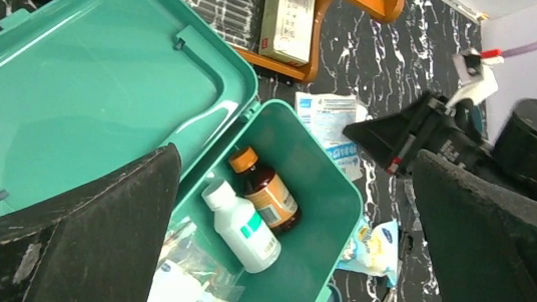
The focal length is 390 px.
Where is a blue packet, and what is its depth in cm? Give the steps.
Location: (371, 253)
Endpoints: (367, 274), (384, 222)
Apparent span = sqrt((384 - 367)^2 + (274 - 222)^2) = 55 px
Actual span ≈ 7.8 cm
Depth = focal length * actual span / apparent span = 390 * 7.8 / 55 = 55.3 cm
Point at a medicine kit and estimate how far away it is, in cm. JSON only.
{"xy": [112, 73], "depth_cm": 30.7}
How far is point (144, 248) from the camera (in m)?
0.117
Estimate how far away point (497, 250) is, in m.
0.084
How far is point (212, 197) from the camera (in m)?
0.389
